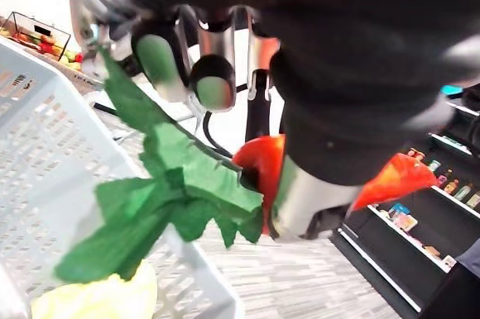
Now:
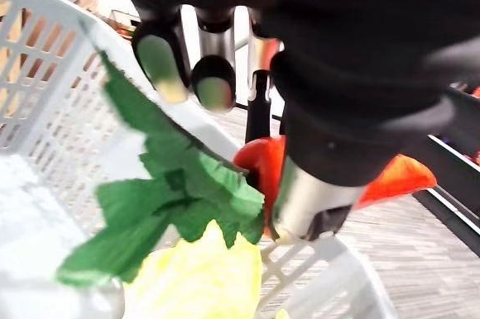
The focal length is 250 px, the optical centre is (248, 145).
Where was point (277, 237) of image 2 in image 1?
on the gripper
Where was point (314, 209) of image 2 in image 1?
on the gripper
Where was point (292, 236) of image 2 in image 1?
on the gripper
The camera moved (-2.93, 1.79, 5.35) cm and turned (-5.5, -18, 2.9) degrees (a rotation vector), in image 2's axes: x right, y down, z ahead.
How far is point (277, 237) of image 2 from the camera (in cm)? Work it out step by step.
In image 1: it moves with the camera, so can't triangulate
Depth by eye ≈ 10.3 cm
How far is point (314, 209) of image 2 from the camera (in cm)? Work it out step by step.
In image 1: it moves with the camera, so can't triangulate
Depth by eye ≈ 8.2 cm
